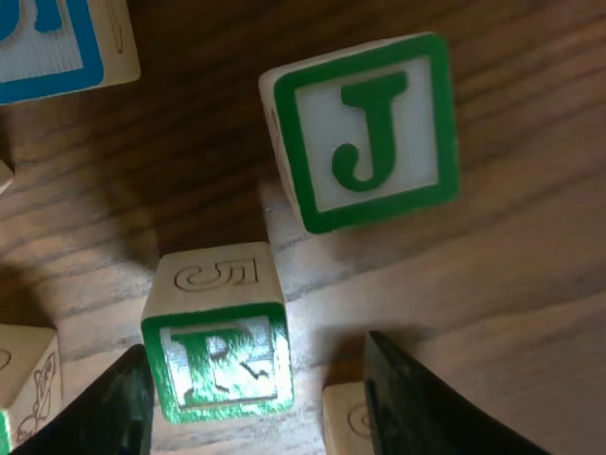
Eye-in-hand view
<question>As viewed from the wrist camera, by how much is the block at 359,101 above or below the gripper's line? I need it in m. No need to be exact. Tell me briefly.</question>
<answer>That's 0.06m up, gripper frame.</answer>
<question>Is the block at 359,101 left or right of the gripper, and by how much? I need it in m. No need to be exact. Tell me briefly.</question>
<answer>It comes to 0.02m right.</answer>
